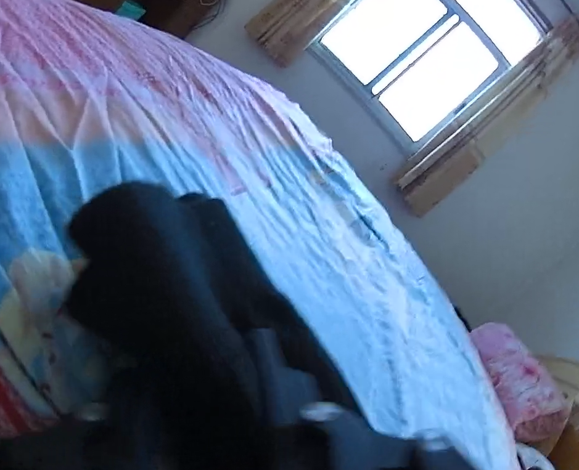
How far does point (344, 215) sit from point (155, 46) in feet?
1.401

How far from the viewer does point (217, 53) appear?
2227 mm

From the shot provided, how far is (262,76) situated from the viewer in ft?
7.392

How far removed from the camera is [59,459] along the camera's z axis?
0.054 m

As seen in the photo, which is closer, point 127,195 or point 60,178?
point 127,195

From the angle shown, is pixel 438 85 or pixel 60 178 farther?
pixel 438 85

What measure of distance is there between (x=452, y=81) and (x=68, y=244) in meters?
2.567

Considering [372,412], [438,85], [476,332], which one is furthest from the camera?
[438,85]

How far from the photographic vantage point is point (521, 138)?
2.094 meters

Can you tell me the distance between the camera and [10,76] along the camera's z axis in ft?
0.454

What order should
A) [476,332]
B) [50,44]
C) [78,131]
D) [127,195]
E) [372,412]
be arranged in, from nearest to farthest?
[127,195] < [78,131] < [50,44] < [372,412] < [476,332]

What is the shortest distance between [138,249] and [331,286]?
29.2 cm

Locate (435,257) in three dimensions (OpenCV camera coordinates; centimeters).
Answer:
(97.1, 14.1, 237.0)

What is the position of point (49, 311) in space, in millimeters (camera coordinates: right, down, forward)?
(-74, 24, 99)

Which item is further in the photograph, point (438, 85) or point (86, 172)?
point (438, 85)

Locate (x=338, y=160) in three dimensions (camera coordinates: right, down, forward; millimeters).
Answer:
(166, -244, 1229)

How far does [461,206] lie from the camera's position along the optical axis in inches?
89.31

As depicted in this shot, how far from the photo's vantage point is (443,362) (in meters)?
0.642

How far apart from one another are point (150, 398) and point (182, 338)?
0.018 meters

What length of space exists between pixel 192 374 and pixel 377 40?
255.0cm

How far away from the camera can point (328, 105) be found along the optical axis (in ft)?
7.420

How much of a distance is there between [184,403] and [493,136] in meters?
2.433

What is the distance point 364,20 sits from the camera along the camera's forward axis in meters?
2.170
